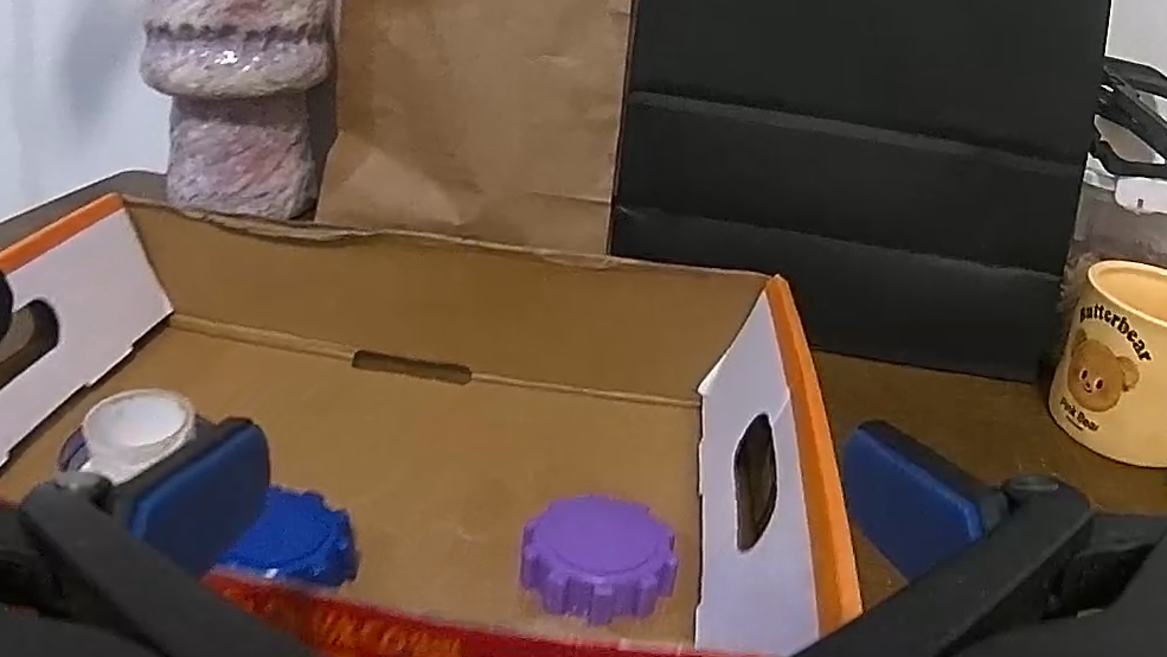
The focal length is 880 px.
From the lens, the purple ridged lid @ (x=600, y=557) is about 279 millimetres away.
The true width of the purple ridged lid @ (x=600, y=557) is 53 millimetres.
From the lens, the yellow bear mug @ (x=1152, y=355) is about 350 millimetres away.
